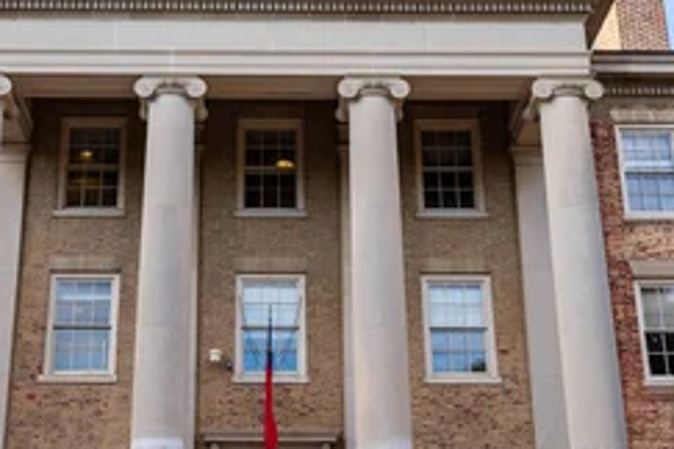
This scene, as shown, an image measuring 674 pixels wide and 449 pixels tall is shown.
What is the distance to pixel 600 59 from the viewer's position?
79.7 feet

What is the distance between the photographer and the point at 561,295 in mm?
20326

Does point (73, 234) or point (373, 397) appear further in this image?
point (73, 234)

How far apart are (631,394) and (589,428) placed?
3.19m

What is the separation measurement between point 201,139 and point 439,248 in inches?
222

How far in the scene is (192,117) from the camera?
2146 centimetres

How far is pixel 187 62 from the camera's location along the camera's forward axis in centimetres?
2166

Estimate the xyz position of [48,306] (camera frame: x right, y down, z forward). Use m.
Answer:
(-5.95, 1.68, 22.42)

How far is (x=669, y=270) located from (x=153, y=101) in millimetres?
11006

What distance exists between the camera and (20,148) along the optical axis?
77.2ft

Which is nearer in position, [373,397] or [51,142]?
[373,397]

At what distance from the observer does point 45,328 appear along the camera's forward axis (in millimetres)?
22219

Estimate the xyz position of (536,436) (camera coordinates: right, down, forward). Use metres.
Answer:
(3.91, 4.19, 21.91)

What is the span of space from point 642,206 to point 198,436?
10.5m

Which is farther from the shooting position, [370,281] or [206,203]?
[206,203]

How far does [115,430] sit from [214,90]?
7058 millimetres

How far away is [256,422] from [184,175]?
5.14 meters

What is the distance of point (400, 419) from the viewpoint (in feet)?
61.9

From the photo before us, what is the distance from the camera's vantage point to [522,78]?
72.6 ft

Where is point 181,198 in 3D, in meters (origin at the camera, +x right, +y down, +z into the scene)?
(-2.88, -0.48, 20.37)

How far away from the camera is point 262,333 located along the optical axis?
2270 centimetres
